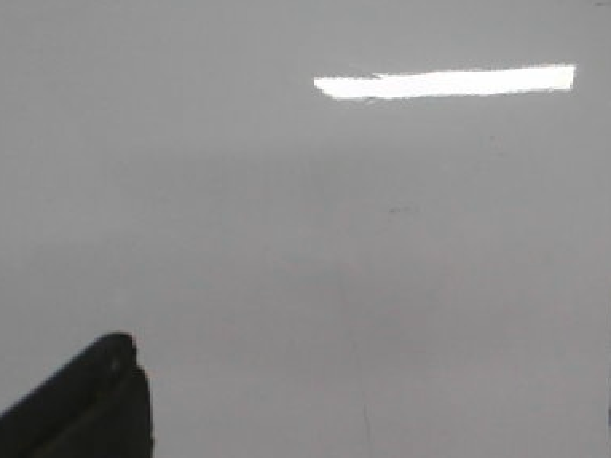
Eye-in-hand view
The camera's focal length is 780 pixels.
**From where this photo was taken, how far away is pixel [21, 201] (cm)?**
37.2

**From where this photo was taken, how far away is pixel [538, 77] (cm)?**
34.3

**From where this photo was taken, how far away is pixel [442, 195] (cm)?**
35.0

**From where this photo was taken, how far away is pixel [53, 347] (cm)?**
37.3

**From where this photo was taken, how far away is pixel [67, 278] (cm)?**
37.1

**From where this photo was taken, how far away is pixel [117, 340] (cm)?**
11.3

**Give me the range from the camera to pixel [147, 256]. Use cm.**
36.6

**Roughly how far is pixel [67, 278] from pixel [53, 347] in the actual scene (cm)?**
3.1

